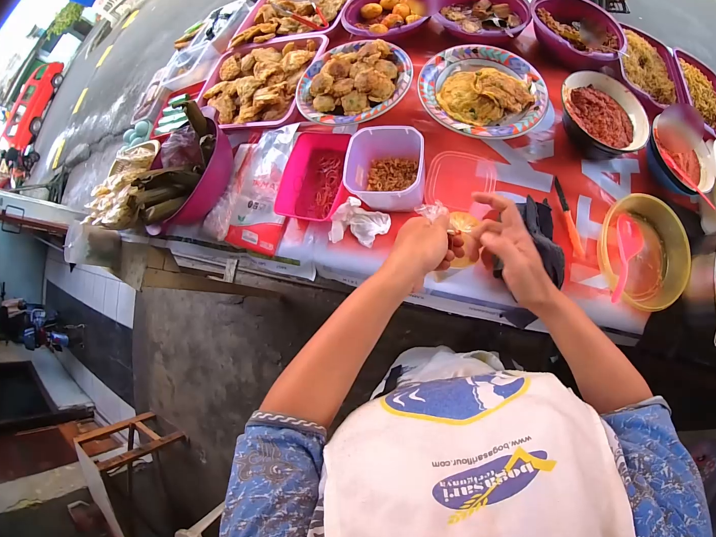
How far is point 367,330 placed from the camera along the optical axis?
296mm

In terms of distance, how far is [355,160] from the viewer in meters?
0.490

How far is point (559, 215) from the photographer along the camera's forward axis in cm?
44.8

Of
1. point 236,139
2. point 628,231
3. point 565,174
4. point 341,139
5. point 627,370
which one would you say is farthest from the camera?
point 236,139

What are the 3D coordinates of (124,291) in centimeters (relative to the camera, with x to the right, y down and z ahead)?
(-172.8, 12.8, 181.1)

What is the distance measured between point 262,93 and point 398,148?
1.119ft

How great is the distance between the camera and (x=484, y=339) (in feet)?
3.556

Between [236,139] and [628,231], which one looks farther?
[236,139]

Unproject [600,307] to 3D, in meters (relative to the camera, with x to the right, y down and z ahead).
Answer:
(0.404, 0.060, 0.406)

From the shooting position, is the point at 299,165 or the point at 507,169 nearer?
the point at 507,169

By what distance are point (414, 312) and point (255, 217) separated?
77.5cm

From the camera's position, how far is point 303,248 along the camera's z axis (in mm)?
578

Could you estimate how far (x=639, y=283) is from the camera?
1.272 feet

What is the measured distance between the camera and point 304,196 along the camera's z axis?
0.593 meters

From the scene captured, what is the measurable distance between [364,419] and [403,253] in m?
0.160

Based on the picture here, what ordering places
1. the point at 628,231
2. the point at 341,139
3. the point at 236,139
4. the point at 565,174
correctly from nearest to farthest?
the point at 628,231
the point at 565,174
the point at 341,139
the point at 236,139

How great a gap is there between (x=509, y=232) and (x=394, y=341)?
104.8 cm

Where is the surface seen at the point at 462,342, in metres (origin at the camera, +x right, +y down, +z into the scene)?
(0.401, 0.283, 1.132)

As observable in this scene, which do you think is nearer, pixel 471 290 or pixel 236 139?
pixel 471 290

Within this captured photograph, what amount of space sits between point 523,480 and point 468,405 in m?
0.084

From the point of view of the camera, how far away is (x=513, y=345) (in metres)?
1.048

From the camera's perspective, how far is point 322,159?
1.903 feet

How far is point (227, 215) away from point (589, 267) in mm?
703
